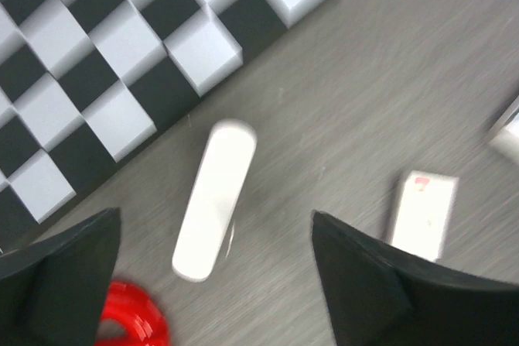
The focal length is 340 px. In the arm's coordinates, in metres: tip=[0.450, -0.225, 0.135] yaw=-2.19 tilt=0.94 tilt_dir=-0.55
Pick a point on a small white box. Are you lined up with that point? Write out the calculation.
Small white box: pixel (420, 222)
Going straight down, the gripper lands at: (226, 213)
Gap right in the picture ≈ 0.131 m
Gap up in the picture ≈ -0.008 m
Picture right, in the arm's axes = (cos(yaw), sin(yaw)) = (cos(-2.19), sin(-2.19)) = (-0.580, -0.814)
Picture up, in the arm's axes = (-sin(yaw), cos(yaw)) = (0.814, -0.580)
Move = gap right · picture right + gap up · picture up = 0.131 · (-0.580, -0.814) + (-0.008) · (0.814, -0.580) = (-0.082, -0.102) m
Target = tip + move = (0.450, -0.225) + (-0.082, -0.102) = (0.368, -0.327) m
Length of the move = √((-0.082)² + (-0.102)²) = 0.131 m
Lined up (within 0.02 m)? 0.131 ≥ 0.02, so no
